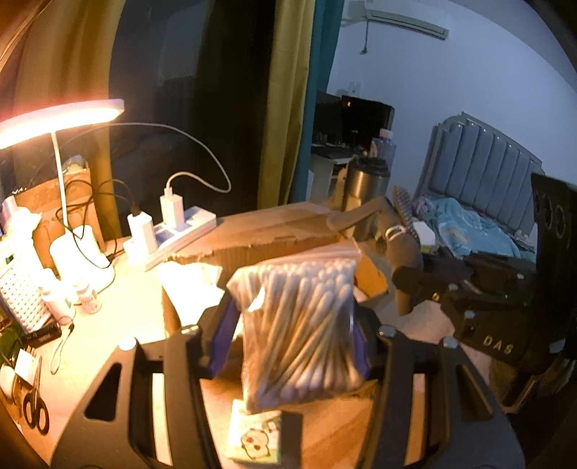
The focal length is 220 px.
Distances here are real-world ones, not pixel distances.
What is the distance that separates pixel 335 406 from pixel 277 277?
192mm

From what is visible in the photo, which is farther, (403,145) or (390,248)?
(403,145)

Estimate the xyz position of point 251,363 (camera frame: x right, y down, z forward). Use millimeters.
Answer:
(-15, 55, 81)

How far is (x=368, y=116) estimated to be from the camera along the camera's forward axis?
1.50m

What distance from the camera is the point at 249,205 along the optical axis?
3.639 ft

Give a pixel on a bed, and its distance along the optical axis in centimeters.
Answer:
(468, 223), 127.4 centimeters

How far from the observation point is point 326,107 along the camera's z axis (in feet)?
4.57

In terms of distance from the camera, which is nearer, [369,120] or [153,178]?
[153,178]

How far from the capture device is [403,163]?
5.846 feet

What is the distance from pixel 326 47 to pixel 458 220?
1.54 meters

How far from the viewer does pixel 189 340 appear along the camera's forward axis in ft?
0.23

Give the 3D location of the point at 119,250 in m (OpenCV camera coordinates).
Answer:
(-0.307, 0.032, 0.323)

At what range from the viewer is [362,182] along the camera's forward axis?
38.3cm

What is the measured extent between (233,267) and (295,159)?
806 millimetres

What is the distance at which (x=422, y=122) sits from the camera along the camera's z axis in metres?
1.53

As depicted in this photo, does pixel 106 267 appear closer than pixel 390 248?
No

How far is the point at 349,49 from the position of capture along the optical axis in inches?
57.93

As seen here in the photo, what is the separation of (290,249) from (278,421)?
0.739 feet
